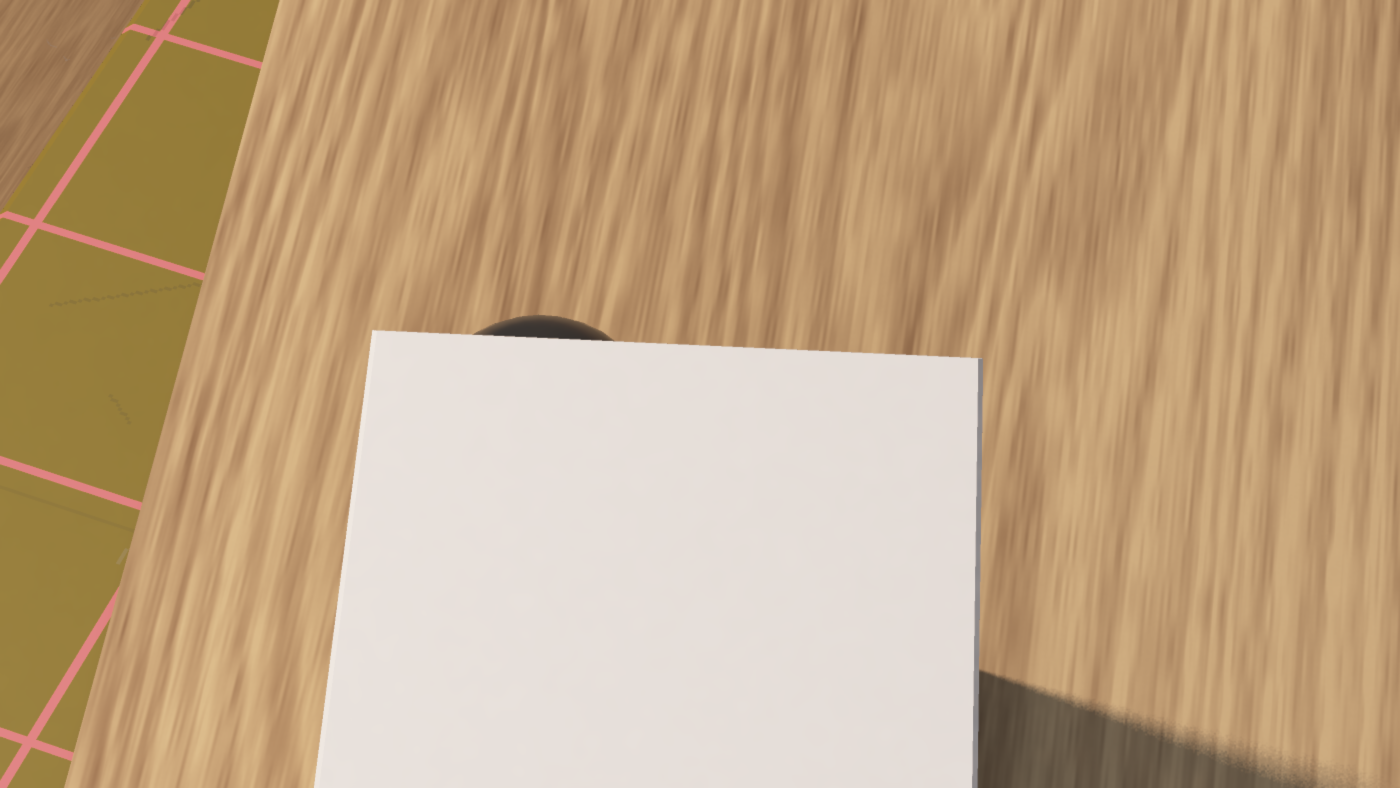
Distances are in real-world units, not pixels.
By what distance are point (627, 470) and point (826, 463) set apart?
30 mm

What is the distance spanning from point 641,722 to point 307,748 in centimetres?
10.7

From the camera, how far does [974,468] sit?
0.68 meters

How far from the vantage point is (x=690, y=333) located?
2.614 feet

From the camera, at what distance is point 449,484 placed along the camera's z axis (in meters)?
0.68

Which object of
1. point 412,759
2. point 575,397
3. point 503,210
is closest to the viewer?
point 412,759

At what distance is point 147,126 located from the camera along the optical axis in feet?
2.72

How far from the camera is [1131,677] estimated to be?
750 millimetres

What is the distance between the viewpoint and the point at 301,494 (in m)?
0.77

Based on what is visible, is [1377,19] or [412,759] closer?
[412,759]

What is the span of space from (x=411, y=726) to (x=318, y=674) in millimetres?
104

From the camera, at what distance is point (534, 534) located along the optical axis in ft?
2.19

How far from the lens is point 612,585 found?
2.175ft

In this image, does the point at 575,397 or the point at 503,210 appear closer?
the point at 575,397

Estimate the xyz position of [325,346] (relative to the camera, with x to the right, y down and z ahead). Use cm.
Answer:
(-6.5, -0.8, 79.4)

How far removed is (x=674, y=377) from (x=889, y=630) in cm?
5.7

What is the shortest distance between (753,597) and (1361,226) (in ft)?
0.65

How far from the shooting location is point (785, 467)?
678mm

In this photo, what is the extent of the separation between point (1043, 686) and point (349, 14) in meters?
0.20

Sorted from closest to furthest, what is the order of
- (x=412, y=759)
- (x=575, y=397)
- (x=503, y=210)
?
(x=412, y=759) → (x=575, y=397) → (x=503, y=210)

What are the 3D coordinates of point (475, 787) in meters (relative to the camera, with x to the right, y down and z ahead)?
(-0.031, 0.055, 0.640)

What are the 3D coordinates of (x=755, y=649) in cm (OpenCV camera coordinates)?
(0.8, 3.7, 65.6)

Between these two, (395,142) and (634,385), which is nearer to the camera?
(634,385)
